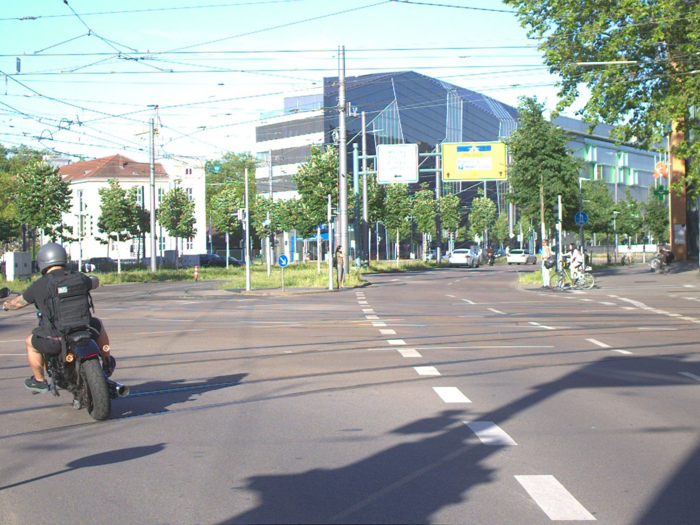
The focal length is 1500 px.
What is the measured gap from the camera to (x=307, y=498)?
904 centimetres

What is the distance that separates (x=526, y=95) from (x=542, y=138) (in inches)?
458

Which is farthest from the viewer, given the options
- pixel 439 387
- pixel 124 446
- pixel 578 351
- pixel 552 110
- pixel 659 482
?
pixel 552 110

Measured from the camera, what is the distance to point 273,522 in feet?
27.5

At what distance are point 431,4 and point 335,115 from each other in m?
26.7

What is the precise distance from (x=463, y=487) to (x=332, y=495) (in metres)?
0.88

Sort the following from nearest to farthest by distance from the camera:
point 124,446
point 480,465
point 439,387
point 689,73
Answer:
point 480,465
point 124,446
point 439,387
point 689,73

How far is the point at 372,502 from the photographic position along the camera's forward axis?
29.1 ft

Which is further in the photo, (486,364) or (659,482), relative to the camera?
(486,364)

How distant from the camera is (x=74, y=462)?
1056 centimetres

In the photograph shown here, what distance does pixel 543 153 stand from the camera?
62.4m

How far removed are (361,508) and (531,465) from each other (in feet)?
6.50

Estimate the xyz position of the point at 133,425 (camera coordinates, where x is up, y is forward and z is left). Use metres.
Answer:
(-1.39, 12.79, 1.85)

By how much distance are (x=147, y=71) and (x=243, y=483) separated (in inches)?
954

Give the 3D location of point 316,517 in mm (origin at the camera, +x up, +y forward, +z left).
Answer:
(-1428, 8455, 190)

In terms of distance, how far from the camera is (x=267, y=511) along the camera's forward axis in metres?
8.70

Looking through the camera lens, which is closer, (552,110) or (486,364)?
(486,364)

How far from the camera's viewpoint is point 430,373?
1759cm

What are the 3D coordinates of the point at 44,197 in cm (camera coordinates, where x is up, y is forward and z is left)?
(312, 7262, 1484)

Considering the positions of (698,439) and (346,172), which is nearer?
(698,439)

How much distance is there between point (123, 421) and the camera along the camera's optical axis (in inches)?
492

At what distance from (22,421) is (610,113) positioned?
148 ft

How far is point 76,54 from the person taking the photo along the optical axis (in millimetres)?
29799
